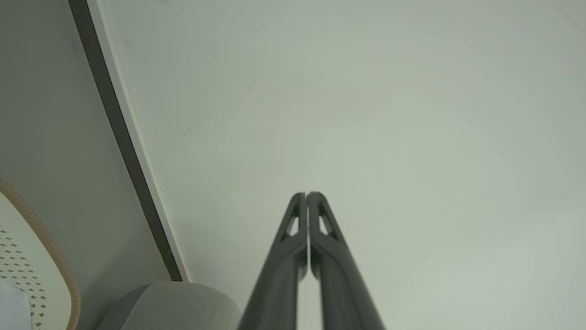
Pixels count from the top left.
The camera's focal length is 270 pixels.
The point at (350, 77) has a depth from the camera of 60.3 centimetres.
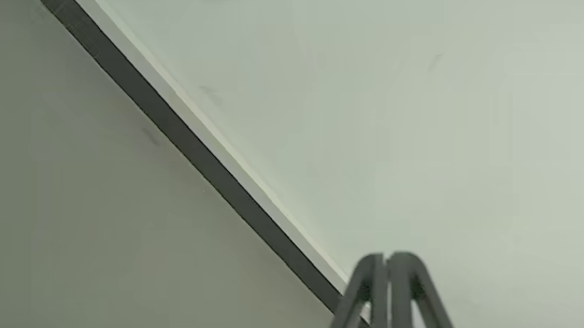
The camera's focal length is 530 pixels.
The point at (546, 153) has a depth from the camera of 65.1 centimetres.
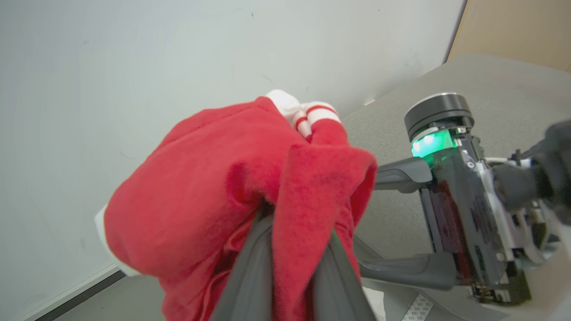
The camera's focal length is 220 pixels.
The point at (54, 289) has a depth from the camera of 54.7 centimetres.
